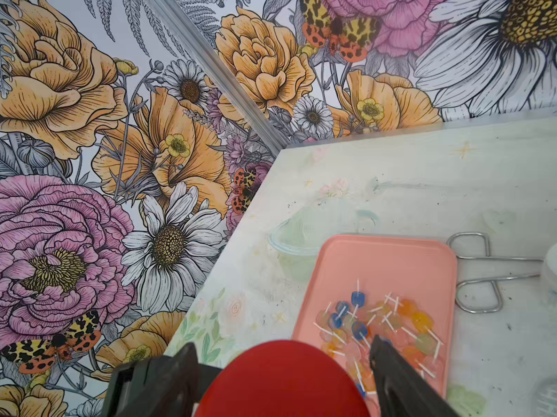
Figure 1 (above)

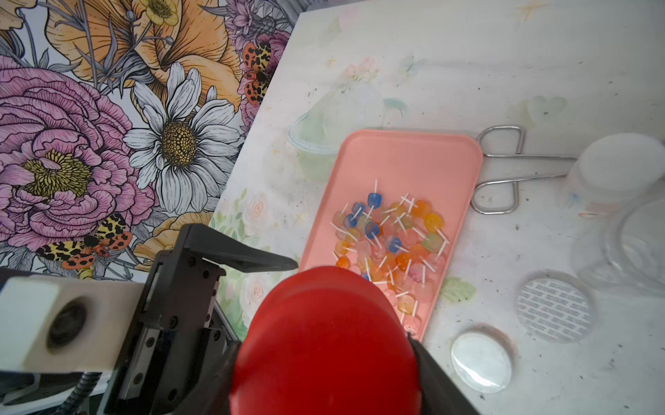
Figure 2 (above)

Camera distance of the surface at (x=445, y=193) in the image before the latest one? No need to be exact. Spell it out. Thirty-eight centimetres.
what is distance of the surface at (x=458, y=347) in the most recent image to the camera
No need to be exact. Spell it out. Twenty-six centimetres.
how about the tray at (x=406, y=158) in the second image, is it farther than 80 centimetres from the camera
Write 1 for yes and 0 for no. 0
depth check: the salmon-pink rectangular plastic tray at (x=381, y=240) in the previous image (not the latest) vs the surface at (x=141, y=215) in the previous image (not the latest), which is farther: The surface at (x=141, y=215) in the previous image (not the latest).
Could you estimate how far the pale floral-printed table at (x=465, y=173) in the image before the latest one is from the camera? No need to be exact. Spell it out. Thirty-seven centimetres.
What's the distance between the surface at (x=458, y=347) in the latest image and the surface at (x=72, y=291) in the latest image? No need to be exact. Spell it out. Thirty-two centimetres.
